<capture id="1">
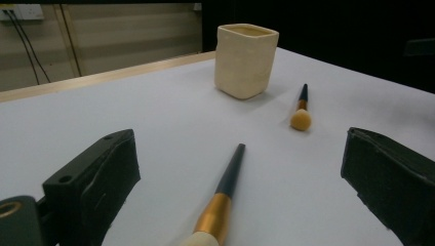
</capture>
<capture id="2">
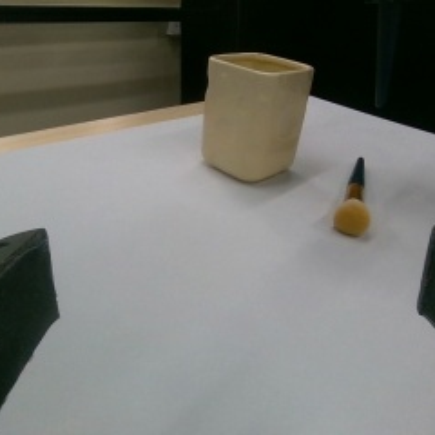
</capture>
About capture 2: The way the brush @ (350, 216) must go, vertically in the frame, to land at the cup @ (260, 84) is up.
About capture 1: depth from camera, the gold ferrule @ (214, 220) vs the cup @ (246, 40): closer
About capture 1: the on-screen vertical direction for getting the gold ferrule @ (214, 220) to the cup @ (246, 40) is up
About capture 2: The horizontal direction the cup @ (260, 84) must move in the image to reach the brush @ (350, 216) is right.
